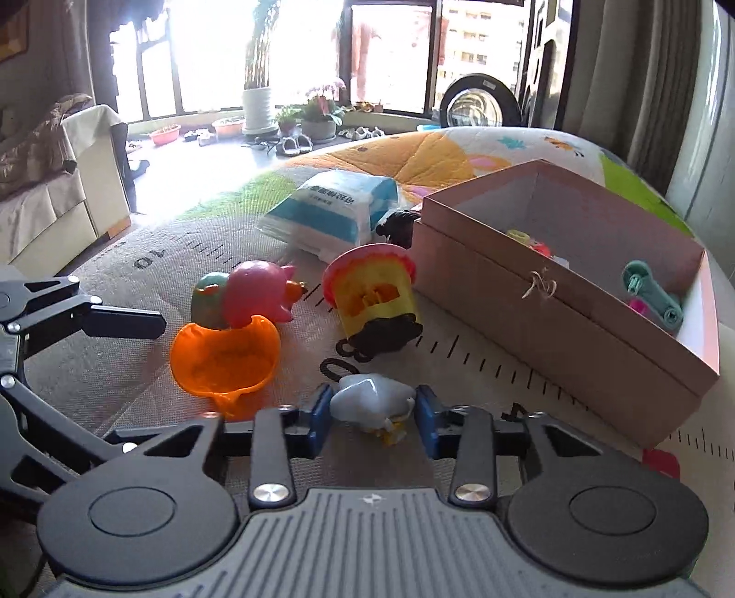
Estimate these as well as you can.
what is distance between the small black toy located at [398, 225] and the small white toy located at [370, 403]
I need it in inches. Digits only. 6.7
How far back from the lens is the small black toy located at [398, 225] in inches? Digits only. 10.2
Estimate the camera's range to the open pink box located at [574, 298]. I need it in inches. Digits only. 5.8
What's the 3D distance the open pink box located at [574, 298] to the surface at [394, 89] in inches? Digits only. 106.8
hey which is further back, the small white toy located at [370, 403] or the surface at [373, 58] surface at [373, 58]
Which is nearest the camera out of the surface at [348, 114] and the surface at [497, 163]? surface at [497, 163]
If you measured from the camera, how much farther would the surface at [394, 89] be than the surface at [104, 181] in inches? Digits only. 45.8
